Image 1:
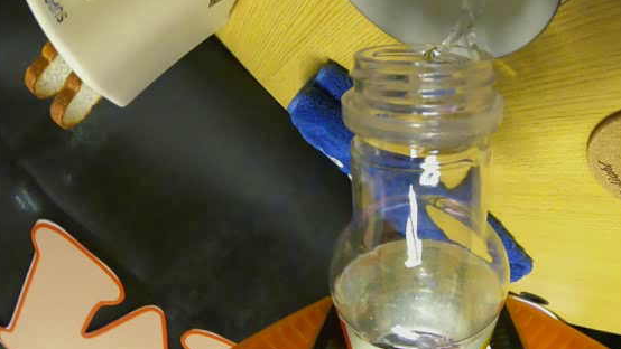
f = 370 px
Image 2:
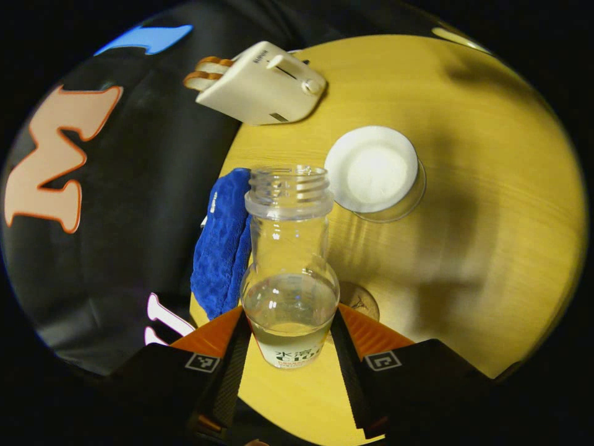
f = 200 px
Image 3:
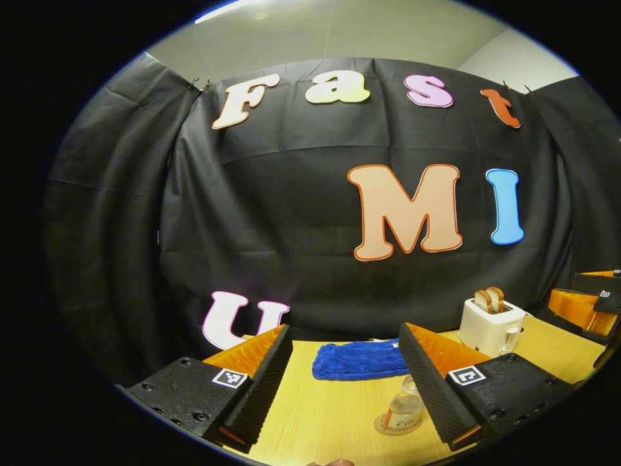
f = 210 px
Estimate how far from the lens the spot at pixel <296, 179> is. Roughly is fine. about 62 centimeters
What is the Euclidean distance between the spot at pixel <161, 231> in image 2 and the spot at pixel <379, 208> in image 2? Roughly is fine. about 48 centimeters
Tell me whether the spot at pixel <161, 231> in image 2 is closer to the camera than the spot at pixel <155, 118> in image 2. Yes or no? no
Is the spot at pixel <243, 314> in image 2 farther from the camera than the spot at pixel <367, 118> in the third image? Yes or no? no
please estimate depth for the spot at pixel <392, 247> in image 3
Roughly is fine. about 57 centimeters
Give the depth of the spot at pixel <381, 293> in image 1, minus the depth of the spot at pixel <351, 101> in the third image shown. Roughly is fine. -48 centimeters
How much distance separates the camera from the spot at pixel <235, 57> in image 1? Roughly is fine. about 49 centimeters
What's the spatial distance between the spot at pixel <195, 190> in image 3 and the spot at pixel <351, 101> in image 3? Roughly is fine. about 67 centimeters
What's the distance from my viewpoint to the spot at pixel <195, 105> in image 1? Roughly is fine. about 47 centimeters
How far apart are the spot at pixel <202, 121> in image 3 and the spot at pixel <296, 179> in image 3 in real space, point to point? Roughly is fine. about 57 centimeters
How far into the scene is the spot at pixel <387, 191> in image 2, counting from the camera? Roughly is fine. about 15 centimeters
